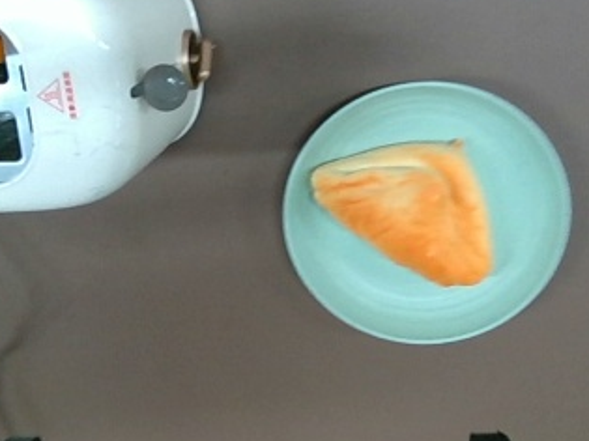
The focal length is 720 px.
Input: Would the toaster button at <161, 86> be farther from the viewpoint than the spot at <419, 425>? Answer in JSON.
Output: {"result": false}
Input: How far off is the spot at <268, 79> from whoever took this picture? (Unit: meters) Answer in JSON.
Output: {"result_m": 0.509}
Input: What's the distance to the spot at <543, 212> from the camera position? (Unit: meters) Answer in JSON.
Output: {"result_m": 0.509}
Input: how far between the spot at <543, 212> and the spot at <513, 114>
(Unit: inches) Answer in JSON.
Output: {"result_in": 3.0}
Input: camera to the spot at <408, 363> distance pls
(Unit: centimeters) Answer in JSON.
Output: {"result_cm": 57.8}
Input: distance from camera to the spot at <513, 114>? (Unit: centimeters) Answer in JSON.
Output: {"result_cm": 48.3}
